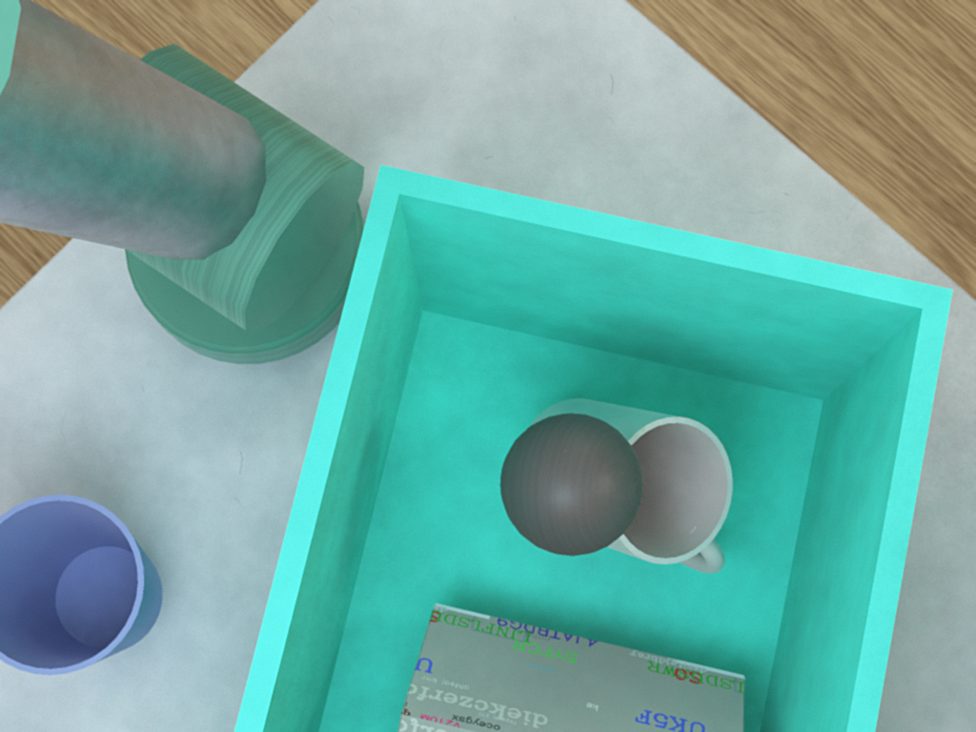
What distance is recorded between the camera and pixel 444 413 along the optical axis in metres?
0.900

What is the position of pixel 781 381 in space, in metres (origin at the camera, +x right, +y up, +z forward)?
(0.165, -0.009, 0.881)

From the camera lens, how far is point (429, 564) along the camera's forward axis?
882mm

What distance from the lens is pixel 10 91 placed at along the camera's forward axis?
48.4 cm

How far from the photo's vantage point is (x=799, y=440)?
0.895 m

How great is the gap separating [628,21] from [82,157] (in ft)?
1.586

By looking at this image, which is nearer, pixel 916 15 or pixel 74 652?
pixel 74 652

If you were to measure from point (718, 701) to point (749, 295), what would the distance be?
219mm

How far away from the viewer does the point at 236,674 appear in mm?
874

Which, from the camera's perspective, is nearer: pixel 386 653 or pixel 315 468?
pixel 315 468

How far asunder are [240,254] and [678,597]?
1.036 ft

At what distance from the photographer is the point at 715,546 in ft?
2.646

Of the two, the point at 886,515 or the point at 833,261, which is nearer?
the point at 886,515

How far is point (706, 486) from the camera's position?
809 millimetres

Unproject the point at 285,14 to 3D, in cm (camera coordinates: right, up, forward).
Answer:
(-21.9, 38.0, 169.1)

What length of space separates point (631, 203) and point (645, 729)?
12.43 inches

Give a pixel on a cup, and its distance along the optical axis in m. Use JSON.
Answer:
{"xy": [71, 585], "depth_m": 0.881}

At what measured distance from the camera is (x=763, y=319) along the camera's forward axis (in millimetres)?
764
